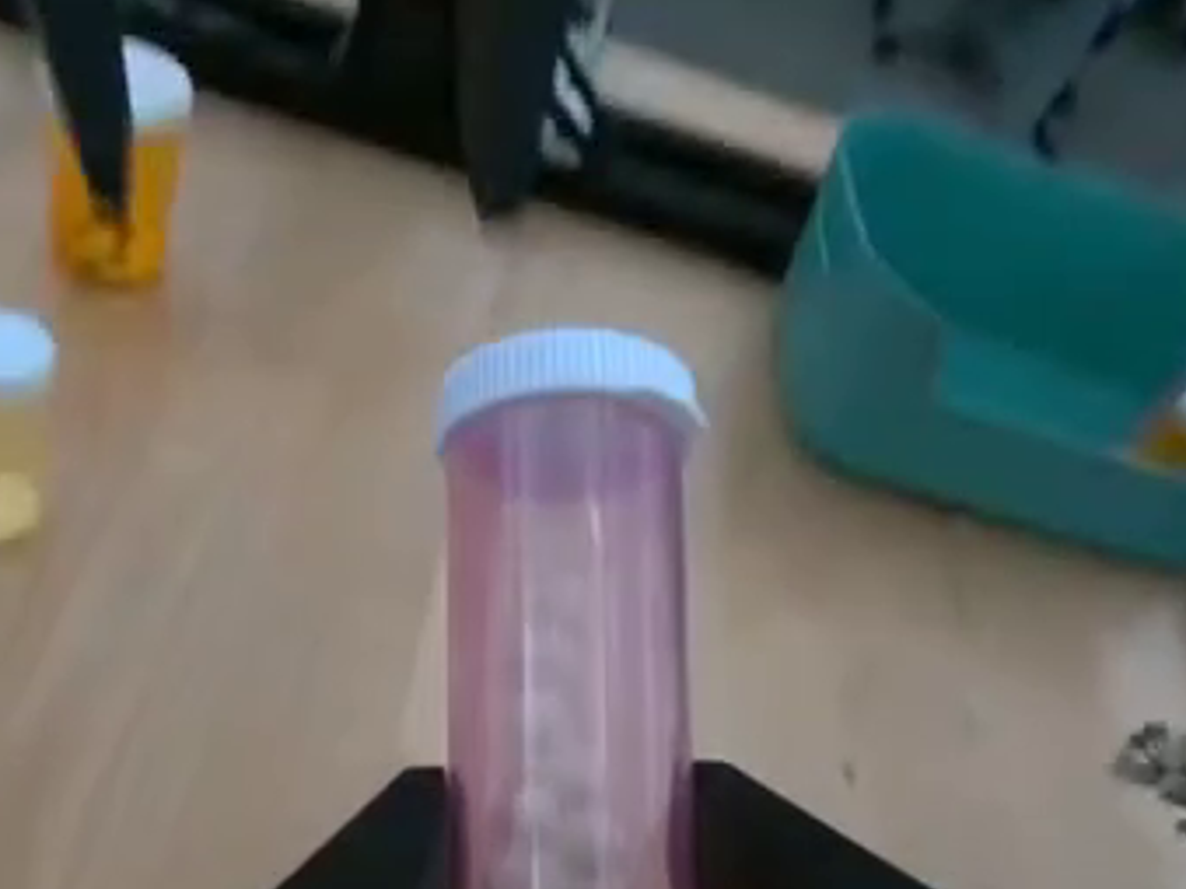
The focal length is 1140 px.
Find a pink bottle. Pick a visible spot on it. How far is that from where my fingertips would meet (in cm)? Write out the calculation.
Where the fingertips would meet: at (559, 810), depth ~ 10.9 cm
Pink bottle: at (565, 404), depth ~ 10.5 cm
Ahead = object depth - fingertip depth = 10.5 - 10.9 = -0.4 cm
Right of the fingertips ~ 0.0 cm
Down from the fingertips ~ -3.8 cm
Distance = sqrt(ahead**2 + right**2 + down**2) = sqrt((-0.4)**2 + 0.0**2 + (-3.8)**2) = 3.8 cm
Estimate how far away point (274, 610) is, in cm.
31.4
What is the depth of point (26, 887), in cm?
24.9
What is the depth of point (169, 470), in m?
0.337
